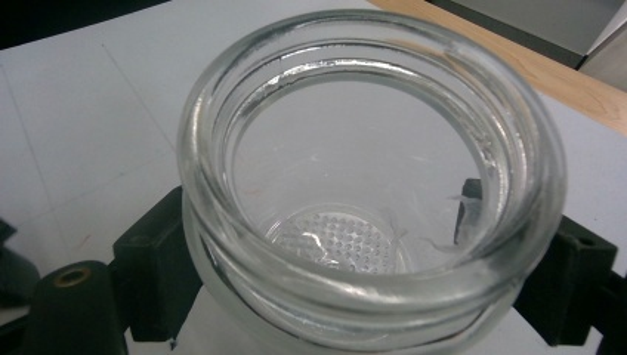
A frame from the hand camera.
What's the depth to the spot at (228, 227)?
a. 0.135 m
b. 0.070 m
b.

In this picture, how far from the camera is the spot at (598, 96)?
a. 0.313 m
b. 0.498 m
a.

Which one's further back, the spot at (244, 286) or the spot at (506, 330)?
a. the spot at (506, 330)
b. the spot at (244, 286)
a.

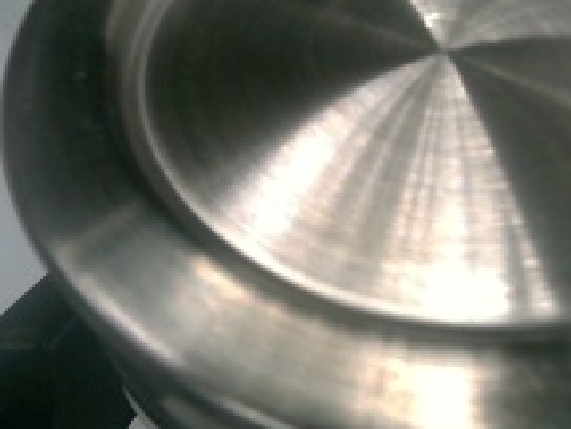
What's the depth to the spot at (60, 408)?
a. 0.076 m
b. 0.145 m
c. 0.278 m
a.

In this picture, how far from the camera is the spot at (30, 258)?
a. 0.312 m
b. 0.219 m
b.

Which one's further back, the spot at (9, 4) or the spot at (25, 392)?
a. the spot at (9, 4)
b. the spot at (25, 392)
a.

